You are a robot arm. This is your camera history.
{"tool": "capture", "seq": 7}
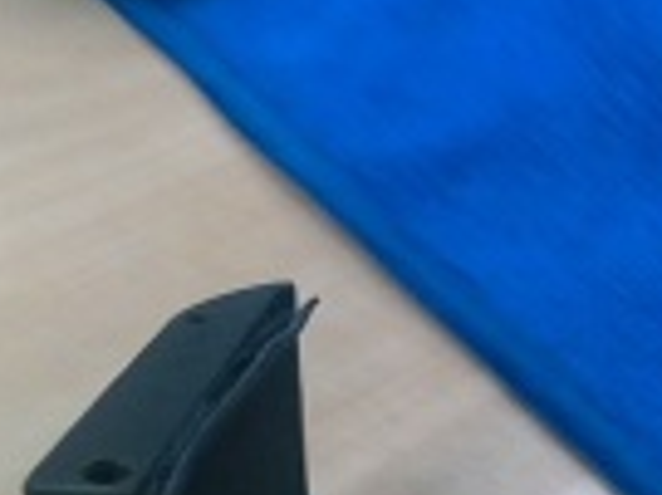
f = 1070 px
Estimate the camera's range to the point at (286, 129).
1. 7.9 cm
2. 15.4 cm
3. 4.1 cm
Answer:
2
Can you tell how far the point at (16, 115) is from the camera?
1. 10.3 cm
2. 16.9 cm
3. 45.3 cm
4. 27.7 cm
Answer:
2
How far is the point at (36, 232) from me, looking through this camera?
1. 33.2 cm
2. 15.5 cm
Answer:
2
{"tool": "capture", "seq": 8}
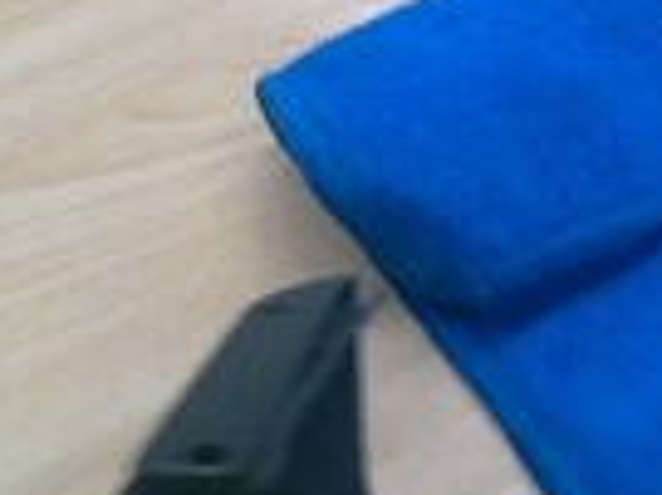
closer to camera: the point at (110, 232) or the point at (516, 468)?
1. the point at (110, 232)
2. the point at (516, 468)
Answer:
2
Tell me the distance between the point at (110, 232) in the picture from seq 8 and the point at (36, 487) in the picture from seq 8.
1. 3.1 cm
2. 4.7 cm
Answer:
2
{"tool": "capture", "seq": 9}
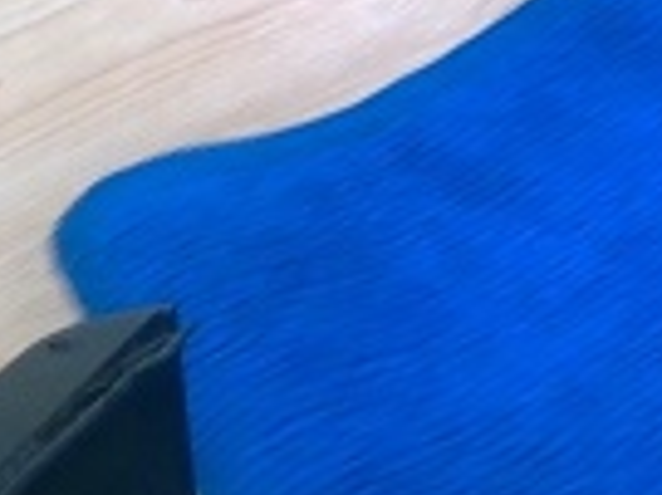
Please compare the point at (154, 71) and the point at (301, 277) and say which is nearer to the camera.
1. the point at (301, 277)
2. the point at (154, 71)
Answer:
1
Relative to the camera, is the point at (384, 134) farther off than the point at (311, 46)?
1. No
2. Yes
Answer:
1
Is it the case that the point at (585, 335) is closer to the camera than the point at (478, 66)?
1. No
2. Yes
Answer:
2
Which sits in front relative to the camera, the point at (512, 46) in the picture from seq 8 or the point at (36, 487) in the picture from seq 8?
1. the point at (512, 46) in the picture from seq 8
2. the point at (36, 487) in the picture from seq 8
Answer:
2
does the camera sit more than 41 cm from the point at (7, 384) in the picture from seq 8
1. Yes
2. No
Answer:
2
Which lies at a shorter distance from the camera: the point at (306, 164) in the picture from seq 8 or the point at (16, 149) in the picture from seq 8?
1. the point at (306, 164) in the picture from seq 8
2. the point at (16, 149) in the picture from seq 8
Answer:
1
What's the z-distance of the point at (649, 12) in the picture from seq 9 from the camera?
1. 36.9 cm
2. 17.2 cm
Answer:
2
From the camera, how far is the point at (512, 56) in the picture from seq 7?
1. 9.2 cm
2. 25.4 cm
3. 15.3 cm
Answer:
3
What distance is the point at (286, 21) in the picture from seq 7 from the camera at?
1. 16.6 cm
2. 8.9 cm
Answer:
1
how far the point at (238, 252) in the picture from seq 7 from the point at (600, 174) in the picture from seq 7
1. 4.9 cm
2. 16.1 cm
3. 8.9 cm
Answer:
1
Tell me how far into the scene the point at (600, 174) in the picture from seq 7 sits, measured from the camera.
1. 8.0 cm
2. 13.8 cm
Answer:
2
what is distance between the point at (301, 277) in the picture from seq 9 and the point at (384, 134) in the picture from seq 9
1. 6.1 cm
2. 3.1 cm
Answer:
2
